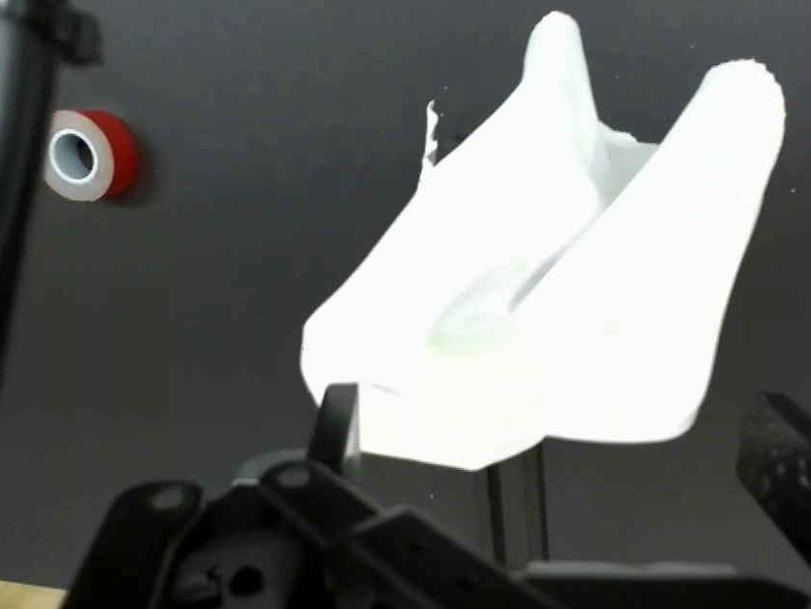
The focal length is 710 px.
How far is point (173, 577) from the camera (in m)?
0.093
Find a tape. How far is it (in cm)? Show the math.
Position in the image: (91, 149)
Opposite edges: (91, 110), (91, 201)
Size in pixels = 201 - 110 = 91 px
True size: about 5.2 cm
Distance = focal length * true size / size in pixels = 710 * 5.2 / 91 = 40.6 cm
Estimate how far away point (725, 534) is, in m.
0.457
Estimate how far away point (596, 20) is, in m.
0.360
